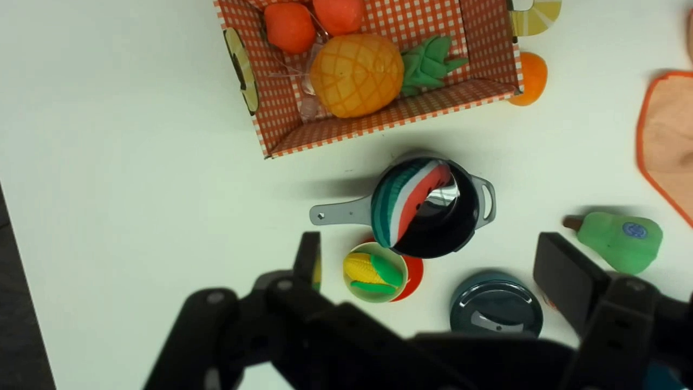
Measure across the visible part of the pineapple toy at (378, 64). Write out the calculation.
True size ≈ 15.8 cm
Edges: (314, 89), (450, 38)
Size in pixels = √((450 - 314)² + (89 - 38)²) = 145 px
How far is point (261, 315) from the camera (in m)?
0.11
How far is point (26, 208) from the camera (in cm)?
56.4
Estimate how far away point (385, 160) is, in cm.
49.9
